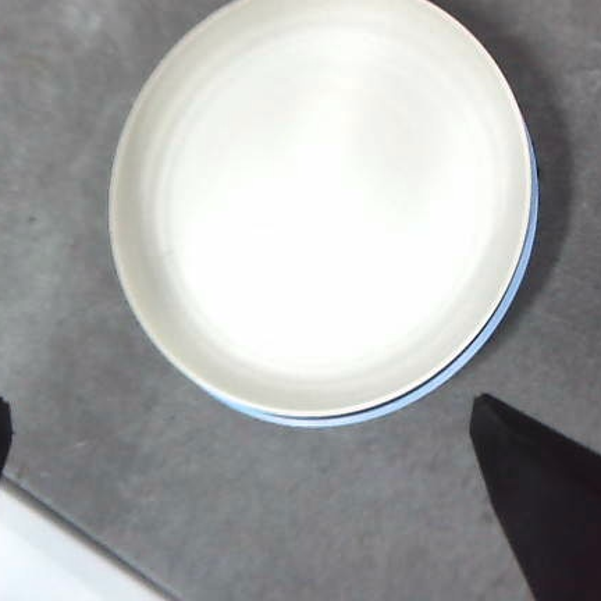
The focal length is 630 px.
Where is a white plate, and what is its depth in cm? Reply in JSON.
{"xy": [320, 191], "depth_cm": 31.9}
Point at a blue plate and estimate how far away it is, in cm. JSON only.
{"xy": [369, 415], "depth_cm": 27.3}
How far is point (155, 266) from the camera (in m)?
0.348
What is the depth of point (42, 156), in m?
0.415
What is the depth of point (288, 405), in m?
0.294
